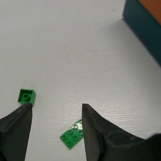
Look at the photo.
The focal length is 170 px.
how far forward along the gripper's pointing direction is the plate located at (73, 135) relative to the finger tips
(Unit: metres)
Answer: About 0.066 m.
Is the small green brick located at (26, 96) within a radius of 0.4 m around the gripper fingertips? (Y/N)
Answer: Y
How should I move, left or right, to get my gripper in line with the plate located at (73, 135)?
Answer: Right, no doubt.
